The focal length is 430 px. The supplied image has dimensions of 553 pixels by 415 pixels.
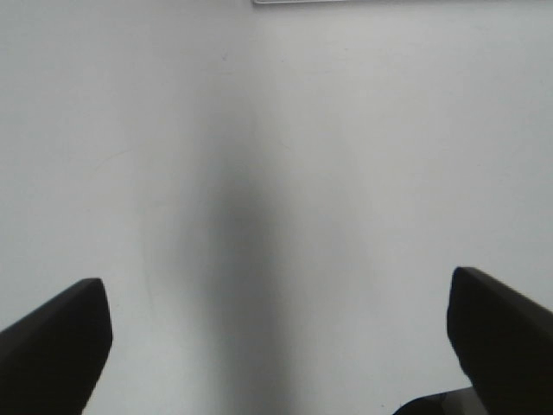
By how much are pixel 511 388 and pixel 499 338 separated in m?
0.010

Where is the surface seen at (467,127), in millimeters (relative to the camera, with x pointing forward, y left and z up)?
(369, -166, 52)

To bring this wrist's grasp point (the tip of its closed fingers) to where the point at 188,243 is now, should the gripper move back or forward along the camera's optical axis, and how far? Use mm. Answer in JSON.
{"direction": "forward", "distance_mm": 197}

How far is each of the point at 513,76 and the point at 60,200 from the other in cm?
38.8

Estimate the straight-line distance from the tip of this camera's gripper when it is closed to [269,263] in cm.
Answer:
20.7

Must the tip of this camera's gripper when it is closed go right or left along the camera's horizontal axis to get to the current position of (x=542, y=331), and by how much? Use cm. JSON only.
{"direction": "right", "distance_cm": 5.2}

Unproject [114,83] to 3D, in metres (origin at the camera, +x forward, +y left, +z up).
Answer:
(0.324, 0.121, 0.079)

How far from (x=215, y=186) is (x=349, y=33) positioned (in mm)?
172

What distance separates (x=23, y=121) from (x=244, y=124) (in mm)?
159

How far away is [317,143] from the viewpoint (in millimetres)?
345

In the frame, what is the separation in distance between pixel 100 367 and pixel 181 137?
23.1 cm

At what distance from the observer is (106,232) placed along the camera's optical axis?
1.015 ft

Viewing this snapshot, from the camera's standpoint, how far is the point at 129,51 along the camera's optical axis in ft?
1.080

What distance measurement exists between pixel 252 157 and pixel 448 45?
7.92 inches

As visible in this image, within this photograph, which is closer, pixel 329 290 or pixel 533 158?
pixel 329 290

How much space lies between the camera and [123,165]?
31.8 cm

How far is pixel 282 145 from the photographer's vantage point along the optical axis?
34.0 cm

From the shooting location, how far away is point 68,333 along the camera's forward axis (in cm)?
9.9

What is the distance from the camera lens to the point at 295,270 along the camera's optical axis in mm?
328

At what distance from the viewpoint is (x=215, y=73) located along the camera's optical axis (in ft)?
1.111

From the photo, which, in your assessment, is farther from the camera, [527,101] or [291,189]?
[527,101]

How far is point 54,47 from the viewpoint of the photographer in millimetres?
320

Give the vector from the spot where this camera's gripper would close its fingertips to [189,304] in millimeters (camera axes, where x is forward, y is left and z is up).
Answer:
(191, 62, -53)

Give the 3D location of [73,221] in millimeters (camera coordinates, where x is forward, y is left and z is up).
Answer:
(307, 144, -24)

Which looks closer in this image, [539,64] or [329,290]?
[329,290]
